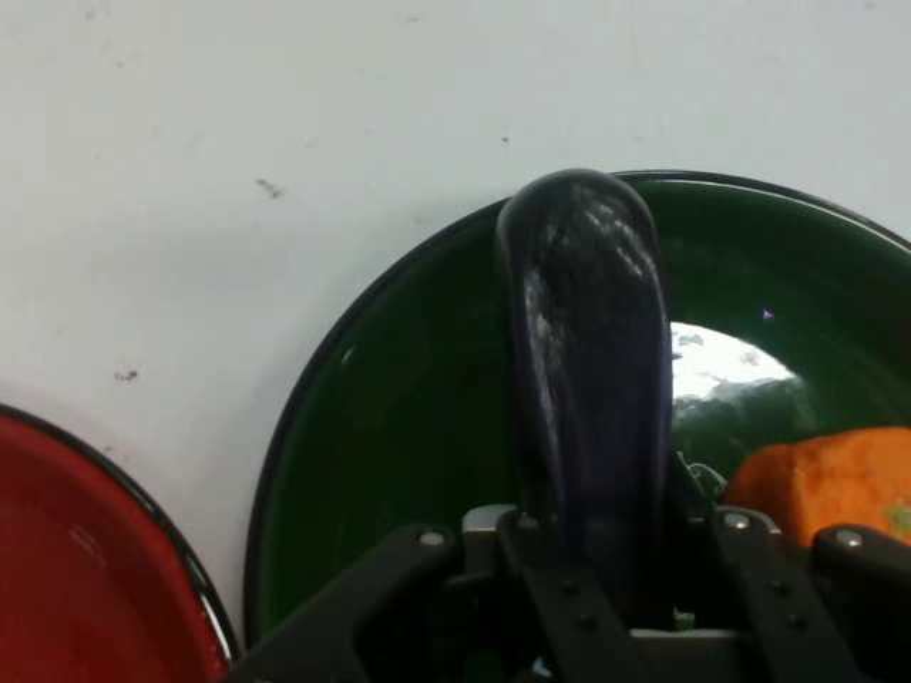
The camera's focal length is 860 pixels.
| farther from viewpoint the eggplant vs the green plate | the green plate |
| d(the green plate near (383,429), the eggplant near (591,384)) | 10.8 cm |
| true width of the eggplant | 2.8 cm |
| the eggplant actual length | 7.9 cm |
